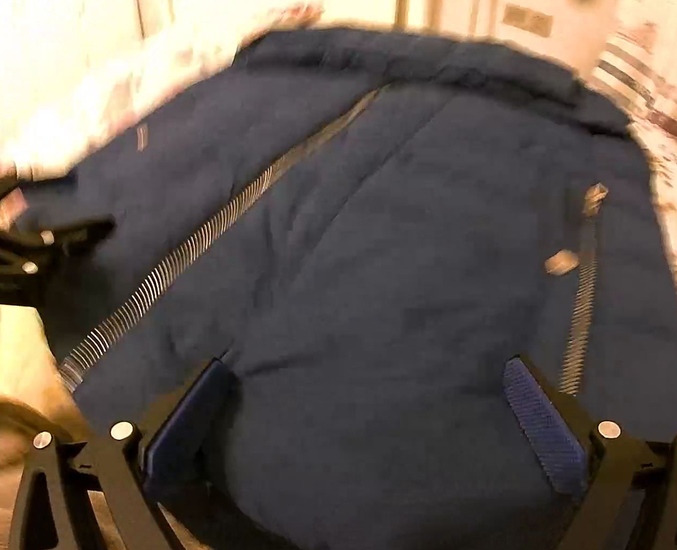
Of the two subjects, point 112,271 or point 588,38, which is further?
point 588,38

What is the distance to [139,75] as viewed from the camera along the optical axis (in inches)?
14.35

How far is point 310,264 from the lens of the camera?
0.137 meters

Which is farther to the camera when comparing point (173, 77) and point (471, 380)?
point (173, 77)

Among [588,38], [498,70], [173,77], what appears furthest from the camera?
[588,38]

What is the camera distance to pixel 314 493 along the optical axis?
0.280 feet

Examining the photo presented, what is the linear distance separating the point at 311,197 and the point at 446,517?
0.490ft

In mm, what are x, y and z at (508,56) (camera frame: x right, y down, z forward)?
(180, -238, 267)

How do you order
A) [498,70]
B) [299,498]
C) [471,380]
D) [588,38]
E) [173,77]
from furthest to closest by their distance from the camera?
[588,38] > [173,77] > [498,70] > [471,380] > [299,498]

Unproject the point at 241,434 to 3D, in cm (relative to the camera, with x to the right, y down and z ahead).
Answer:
(-3.3, 5.3, 9.8)

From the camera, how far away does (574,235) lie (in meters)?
0.152

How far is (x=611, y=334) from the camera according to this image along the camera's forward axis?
0.113m

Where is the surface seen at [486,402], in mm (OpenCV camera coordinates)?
(50, 45, 100)

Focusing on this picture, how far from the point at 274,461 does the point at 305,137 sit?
0.616 feet

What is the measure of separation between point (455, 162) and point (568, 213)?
0.078 m

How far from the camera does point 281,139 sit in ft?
0.675

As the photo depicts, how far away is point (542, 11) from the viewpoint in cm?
70.3

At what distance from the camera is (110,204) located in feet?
0.579

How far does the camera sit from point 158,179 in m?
0.188

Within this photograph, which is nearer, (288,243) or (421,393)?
(421,393)

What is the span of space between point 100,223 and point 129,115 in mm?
282

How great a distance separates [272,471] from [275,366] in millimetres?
37
